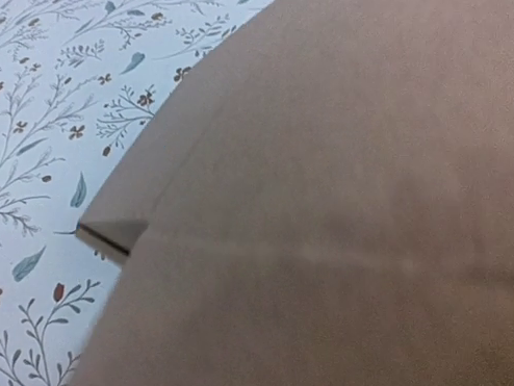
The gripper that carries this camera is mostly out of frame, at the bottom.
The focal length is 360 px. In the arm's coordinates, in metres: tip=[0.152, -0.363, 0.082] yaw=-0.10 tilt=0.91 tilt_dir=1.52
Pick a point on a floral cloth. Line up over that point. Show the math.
Floral cloth: at (44, 75)
Where the gripper would land: (253, 367)
Error right in the image ≈ -0.192 m
Error up in the image ≈ 0.227 m
Image right, in the arm's axes = (cos(yaw), sin(yaw)) = (cos(-0.10), sin(-0.10)) = (0.995, -0.100)
Image up, in the arm's axes = (-sin(yaw), cos(yaw)) = (0.100, 0.995)
Move = error right × image right + error up × image up = -0.192 × (0.995, -0.100) + 0.227 × (0.100, 0.995) = (-0.168, 0.245) m
New position = tip + move = (0.152, -0.363) + (-0.168, 0.245) = (-0.016, -0.118) m
Length of the move = √((-0.168)² + 0.245²) = 0.297 m
Lined up to begin with (within 0.02 m)? 0.297 ≥ 0.02, so no
